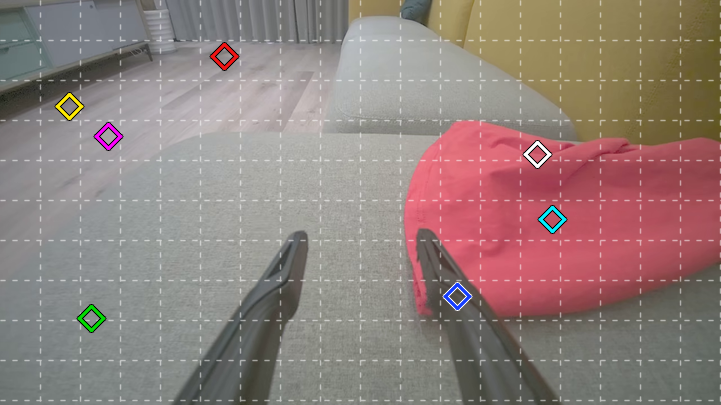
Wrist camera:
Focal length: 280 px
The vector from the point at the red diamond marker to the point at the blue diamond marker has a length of three hundred sixteen centimetres.
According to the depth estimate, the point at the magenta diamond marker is one hundred eighteen centimetres from the camera.
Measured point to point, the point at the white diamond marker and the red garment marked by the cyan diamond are eleven centimetres apart.
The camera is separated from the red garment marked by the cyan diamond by twenty-two centimetres.
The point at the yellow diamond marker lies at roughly one hundred forty-seven centimetres from the camera.
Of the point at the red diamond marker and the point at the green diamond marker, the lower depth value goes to the point at the green diamond marker.
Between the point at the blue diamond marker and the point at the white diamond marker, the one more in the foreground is the point at the blue diamond marker.
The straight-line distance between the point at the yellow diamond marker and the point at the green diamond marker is two hundred eight centimetres.
